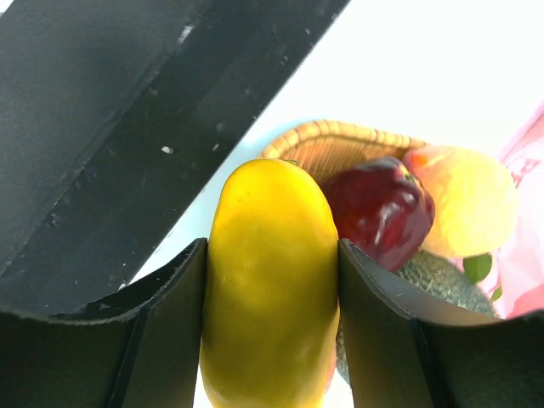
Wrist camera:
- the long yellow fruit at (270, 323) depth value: 0.11 meters
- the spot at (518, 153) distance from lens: 0.35 meters
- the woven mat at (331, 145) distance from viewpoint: 0.22 meters
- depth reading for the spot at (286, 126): 0.22 meters
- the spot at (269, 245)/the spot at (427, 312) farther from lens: the spot at (269, 245)
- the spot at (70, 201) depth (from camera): 0.17 meters
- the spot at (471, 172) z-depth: 0.21 meters
